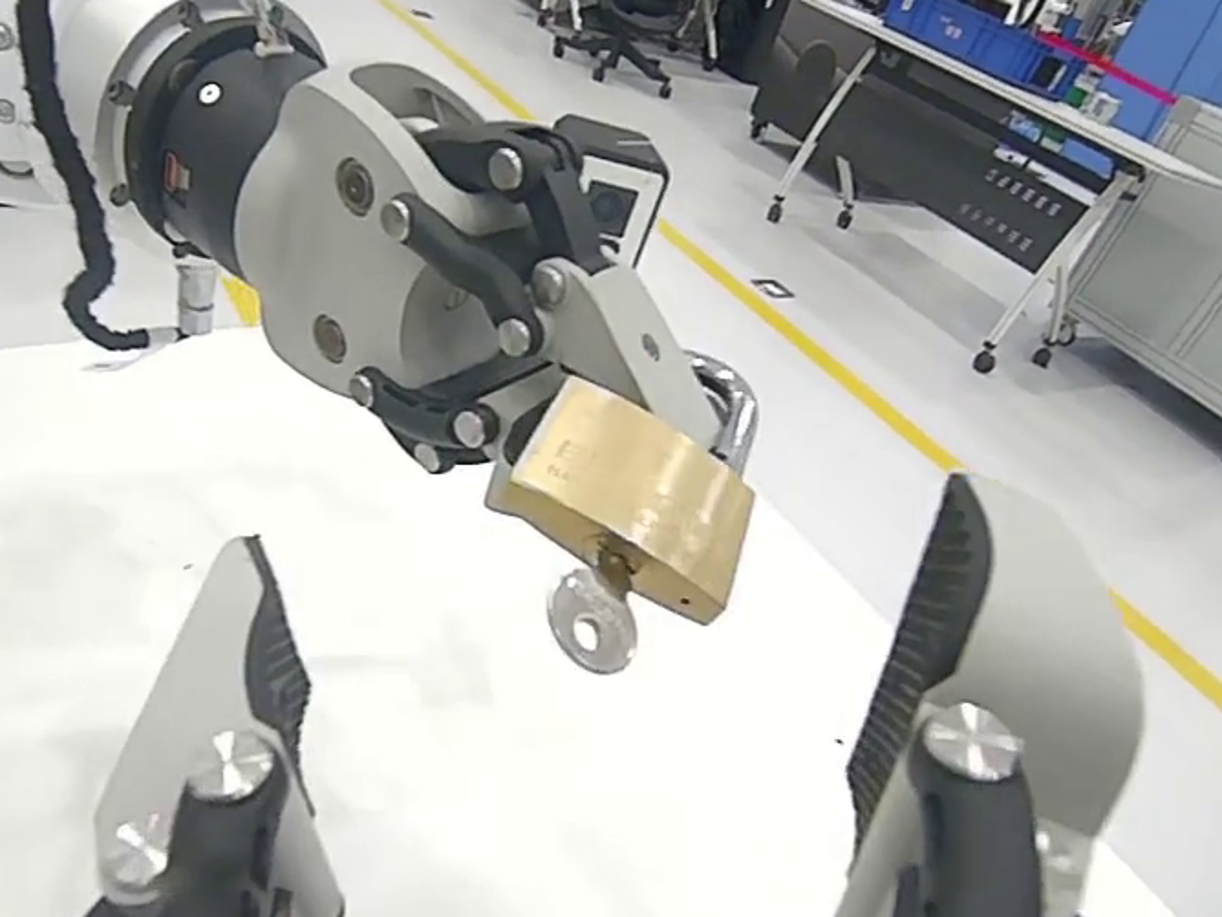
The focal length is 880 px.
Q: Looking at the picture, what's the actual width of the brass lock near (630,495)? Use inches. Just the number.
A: 1.2
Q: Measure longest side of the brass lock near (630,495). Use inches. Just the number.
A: 1.8
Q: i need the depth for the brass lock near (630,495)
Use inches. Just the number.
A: 6.3
